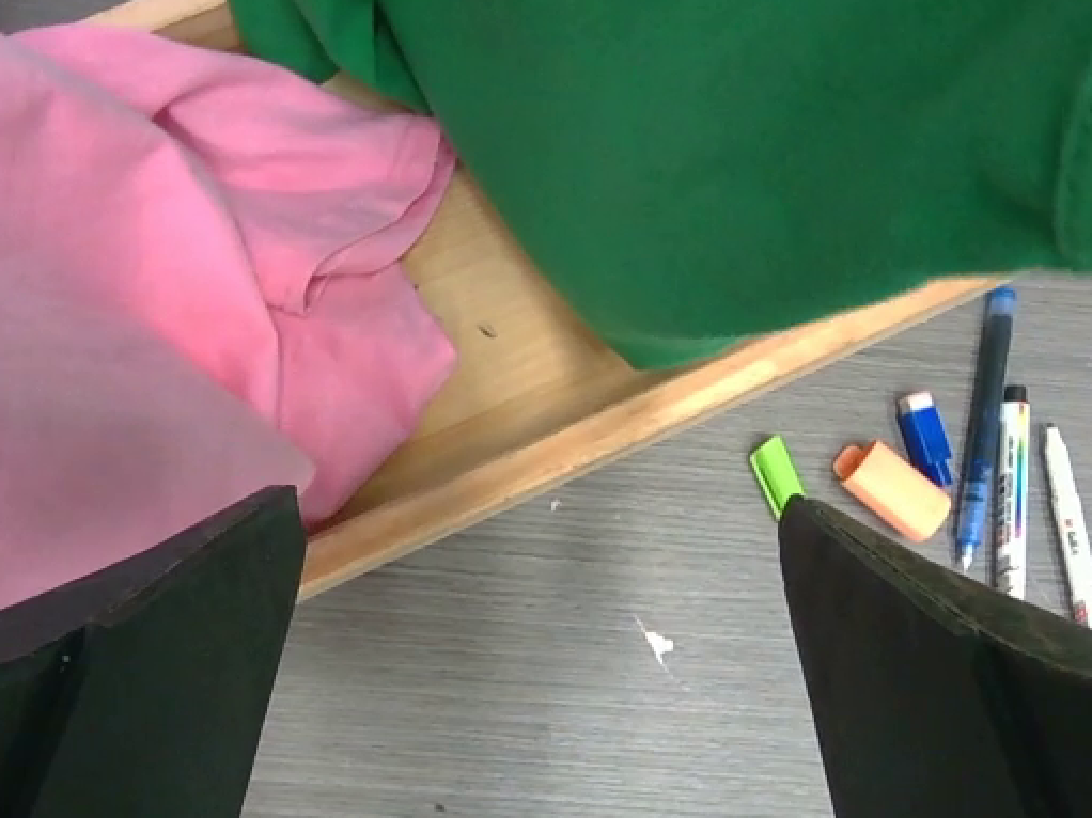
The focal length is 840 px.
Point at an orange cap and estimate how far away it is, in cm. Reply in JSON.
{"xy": [881, 481], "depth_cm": 33.0}
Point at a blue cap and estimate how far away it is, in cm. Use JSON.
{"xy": [919, 419], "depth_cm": 34.0}
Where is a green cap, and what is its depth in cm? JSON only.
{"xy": [772, 462], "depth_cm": 33.8}
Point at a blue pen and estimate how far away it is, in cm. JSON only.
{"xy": [981, 455], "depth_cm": 34.2}
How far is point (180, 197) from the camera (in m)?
0.307
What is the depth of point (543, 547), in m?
0.341
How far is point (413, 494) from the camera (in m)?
0.293
